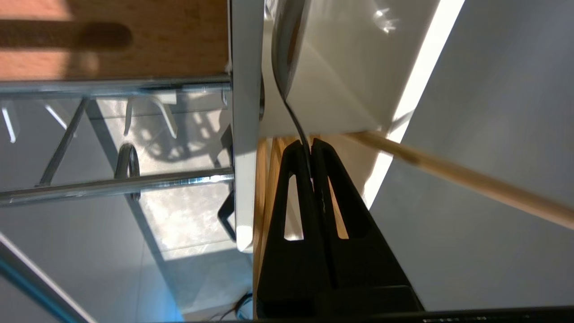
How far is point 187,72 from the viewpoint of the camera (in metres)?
0.096

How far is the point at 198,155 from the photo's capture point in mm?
964

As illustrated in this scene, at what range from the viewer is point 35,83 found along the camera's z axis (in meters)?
0.090

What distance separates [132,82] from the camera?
0.094 m

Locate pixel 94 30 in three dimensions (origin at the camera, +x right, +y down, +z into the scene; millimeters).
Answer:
(-55, -39, 83)

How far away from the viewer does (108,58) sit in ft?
0.289

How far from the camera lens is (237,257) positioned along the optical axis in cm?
145.5

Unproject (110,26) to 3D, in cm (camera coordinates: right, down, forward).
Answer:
(-5.0, -4.0, 8.3)

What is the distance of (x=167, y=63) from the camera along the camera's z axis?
92mm

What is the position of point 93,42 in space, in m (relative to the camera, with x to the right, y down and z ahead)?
(-0.057, -0.036, 0.085)

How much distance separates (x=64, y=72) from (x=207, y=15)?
0.047 m

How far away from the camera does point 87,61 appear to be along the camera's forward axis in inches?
3.45

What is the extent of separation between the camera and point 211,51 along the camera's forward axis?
0.093 metres
